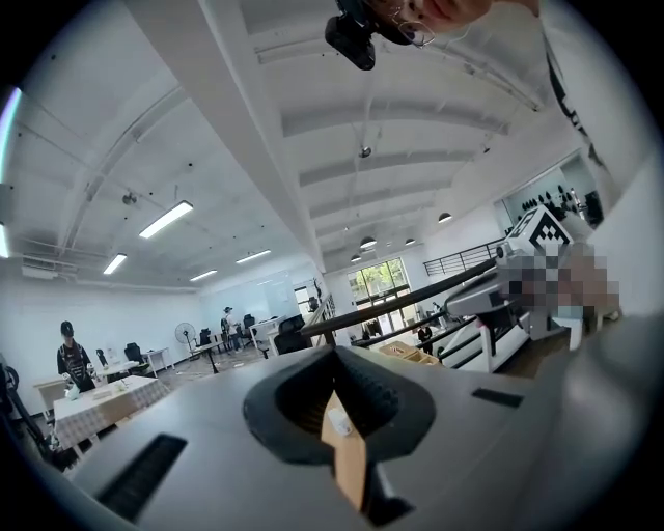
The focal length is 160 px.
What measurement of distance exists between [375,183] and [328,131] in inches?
102.10

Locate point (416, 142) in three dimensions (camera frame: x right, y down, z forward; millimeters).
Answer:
(2169, -3220, 3116)

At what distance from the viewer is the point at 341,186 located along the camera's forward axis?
4288 mm

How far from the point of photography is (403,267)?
7.83 meters

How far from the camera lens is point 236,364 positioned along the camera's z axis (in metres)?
3.60

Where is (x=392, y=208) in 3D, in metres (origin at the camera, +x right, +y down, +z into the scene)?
(2.619, -2.538, 6.318)

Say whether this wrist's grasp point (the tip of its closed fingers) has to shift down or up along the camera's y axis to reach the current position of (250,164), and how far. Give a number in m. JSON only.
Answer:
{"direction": "up", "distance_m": 0.795}

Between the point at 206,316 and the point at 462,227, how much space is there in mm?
12325

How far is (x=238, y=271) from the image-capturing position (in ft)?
20.23

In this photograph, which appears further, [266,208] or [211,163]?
[266,208]

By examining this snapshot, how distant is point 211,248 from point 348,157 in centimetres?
566.1

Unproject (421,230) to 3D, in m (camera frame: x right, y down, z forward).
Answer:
(4.877, -2.002, 7.762)

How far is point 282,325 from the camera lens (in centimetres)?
168.9

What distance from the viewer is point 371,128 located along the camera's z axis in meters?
2.39

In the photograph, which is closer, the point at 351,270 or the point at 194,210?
the point at 194,210

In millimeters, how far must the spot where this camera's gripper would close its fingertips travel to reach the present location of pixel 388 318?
9895

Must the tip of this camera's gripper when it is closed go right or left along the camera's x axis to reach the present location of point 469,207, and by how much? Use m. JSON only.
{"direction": "right", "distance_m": 5.828}

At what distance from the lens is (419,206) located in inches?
255.79

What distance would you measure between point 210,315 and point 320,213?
6463mm

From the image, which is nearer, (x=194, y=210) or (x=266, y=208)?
(x=194, y=210)

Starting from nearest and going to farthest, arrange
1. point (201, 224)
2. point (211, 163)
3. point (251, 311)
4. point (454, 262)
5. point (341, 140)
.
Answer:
point (211, 163), point (341, 140), point (201, 224), point (251, 311), point (454, 262)

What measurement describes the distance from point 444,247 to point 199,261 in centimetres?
1150.8

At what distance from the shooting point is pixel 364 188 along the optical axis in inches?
184.46

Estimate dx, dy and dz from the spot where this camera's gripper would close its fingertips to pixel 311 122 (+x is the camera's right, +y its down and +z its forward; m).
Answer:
(-0.338, -2.395, 1.883)

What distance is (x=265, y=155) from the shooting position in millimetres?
906

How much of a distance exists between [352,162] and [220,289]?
6.97 m

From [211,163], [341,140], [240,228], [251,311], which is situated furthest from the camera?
[251,311]
